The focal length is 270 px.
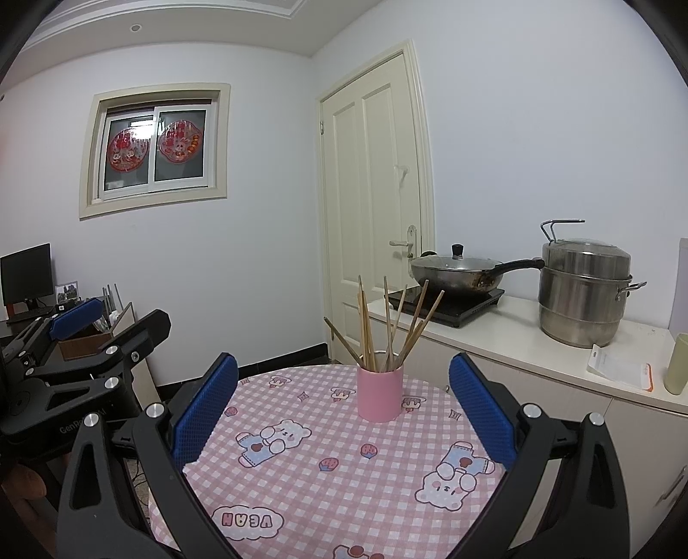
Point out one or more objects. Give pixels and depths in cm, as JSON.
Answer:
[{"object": "checked tablecloth", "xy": [327, 482], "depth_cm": 29.1}, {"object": "pink cup", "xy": [379, 394], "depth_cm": 40.5}]

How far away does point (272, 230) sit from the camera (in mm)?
1756

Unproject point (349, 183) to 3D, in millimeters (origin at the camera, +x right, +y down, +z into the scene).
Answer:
(48, -606, 1590)

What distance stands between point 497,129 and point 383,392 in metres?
1.013

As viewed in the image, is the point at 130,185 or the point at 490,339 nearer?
the point at 490,339

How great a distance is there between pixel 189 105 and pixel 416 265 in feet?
5.993

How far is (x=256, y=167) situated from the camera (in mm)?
1618

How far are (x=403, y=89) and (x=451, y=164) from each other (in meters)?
0.522

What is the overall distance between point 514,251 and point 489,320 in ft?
1.176

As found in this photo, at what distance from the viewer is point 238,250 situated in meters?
1.644

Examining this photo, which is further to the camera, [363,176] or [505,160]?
[363,176]

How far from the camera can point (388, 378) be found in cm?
39.8

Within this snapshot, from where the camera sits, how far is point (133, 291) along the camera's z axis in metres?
1.267

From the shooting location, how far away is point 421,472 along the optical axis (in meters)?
0.293

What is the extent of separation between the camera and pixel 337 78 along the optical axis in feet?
4.869

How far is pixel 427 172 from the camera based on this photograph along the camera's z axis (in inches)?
43.38

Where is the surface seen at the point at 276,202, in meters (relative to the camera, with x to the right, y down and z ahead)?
(-0.450, -0.536, 1.741)

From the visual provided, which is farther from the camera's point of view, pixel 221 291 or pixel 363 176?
pixel 221 291
